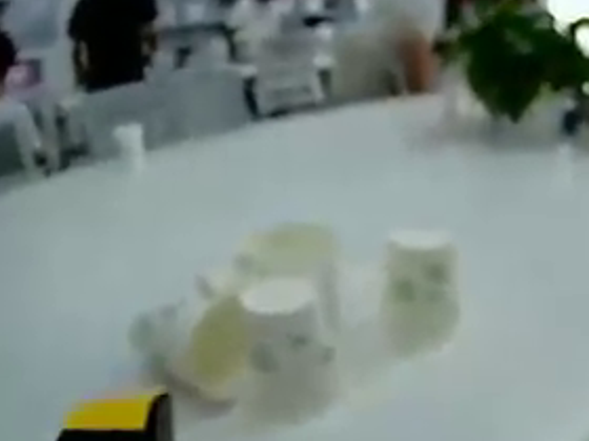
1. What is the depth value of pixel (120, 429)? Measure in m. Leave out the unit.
0.093
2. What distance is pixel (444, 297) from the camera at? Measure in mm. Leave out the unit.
339
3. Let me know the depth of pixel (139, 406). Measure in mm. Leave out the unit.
104
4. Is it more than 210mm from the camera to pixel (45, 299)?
yes
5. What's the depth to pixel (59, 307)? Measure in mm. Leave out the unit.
456
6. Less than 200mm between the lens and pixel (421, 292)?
no
